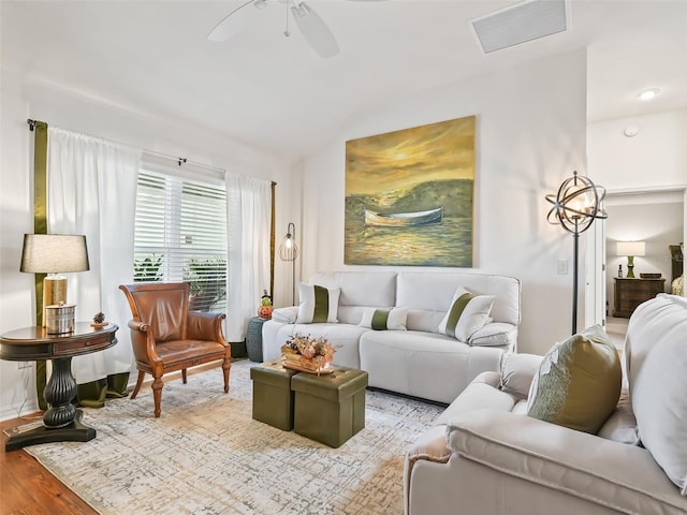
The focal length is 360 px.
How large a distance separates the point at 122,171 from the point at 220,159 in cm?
113

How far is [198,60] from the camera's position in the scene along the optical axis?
2910mm

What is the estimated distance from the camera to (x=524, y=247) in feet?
11.3

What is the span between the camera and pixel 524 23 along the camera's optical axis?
9.14 ft

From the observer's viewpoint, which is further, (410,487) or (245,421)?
(245,421)

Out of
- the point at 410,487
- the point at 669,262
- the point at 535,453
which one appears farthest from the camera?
the point at 669,262

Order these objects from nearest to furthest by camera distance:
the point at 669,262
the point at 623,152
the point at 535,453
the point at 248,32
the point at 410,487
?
the point at 535,453 → the point at 410,487 → the point at 248,32 → the point at 623,152 → the point at 669,262

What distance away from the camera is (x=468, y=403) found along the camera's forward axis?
167 centimetres

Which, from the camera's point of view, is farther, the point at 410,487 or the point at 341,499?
the point at 341,499

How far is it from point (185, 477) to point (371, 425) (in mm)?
1208

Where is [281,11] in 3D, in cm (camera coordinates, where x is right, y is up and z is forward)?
(-44, 174, 253)

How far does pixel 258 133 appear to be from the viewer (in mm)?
4203

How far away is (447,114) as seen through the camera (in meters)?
3.82

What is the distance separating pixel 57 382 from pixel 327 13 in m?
3.12

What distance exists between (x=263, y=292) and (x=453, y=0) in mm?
3490

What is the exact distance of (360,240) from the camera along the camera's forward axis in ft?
14.3

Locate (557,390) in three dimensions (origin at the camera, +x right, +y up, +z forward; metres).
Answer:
(0.72, -0.45, 1.21)

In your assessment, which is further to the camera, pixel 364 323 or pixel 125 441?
pixel 364 323

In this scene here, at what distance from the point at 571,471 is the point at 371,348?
2256 mm

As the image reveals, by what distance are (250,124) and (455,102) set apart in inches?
88.1

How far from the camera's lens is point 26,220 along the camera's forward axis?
2.63 meters

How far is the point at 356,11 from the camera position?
2.60 meters

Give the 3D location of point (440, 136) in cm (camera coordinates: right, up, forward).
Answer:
(104, 129, 384)
